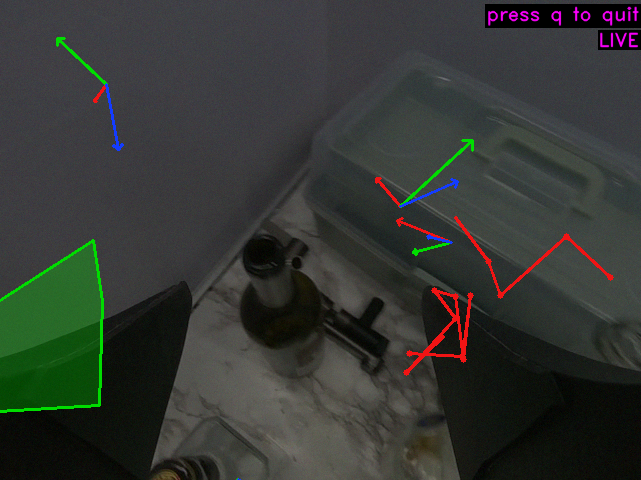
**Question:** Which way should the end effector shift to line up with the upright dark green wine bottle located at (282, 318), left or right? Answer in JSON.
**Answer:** {"estimate": "left"}

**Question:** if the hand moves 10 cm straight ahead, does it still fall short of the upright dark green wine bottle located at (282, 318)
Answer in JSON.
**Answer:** {"estimate": false}

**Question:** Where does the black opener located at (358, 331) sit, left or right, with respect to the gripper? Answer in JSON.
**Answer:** {"estimate": "right"}

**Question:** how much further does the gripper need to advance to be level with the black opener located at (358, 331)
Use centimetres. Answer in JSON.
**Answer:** {"estimate_cm": 15}

